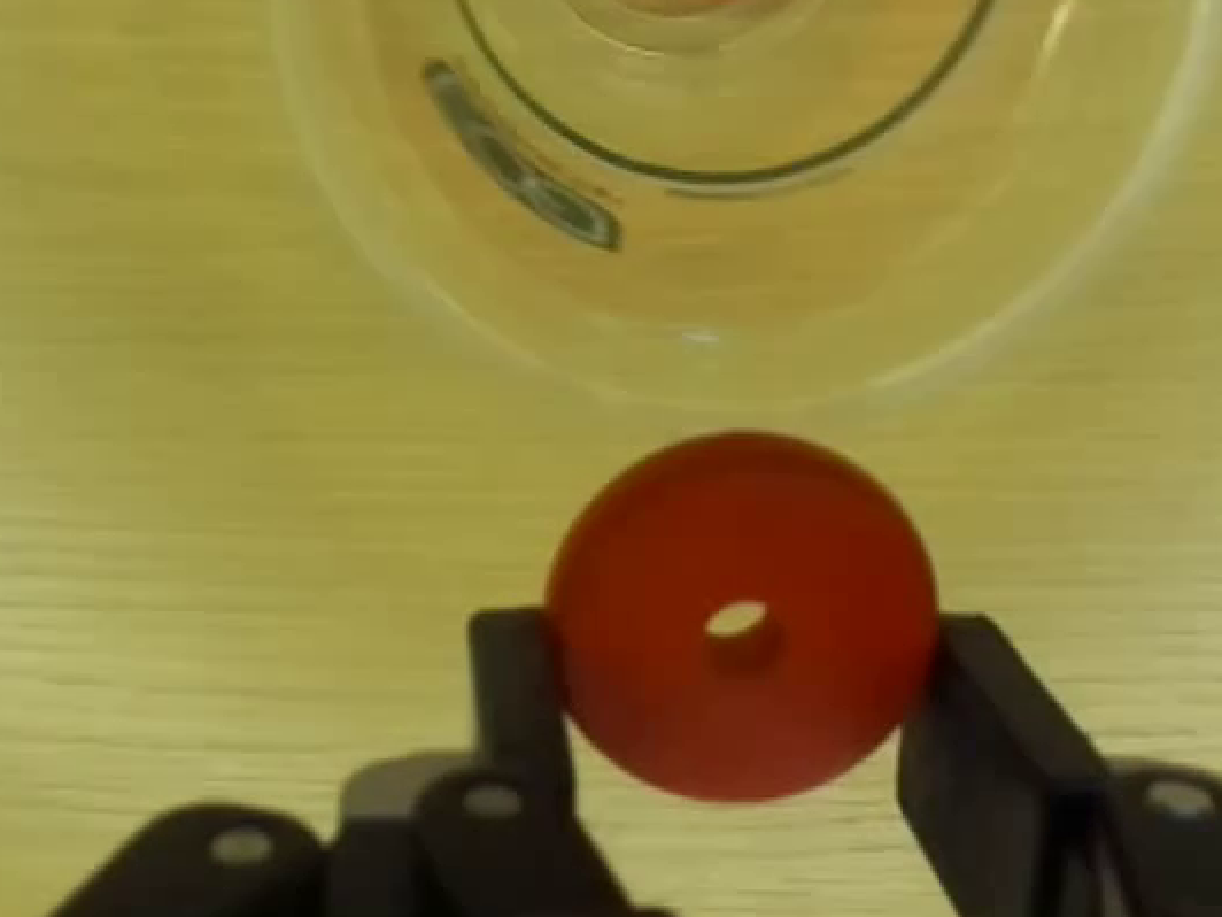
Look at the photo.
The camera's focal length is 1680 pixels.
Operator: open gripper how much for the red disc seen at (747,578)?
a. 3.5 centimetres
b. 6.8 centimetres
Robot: a
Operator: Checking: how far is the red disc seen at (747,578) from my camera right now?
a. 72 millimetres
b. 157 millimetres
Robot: b
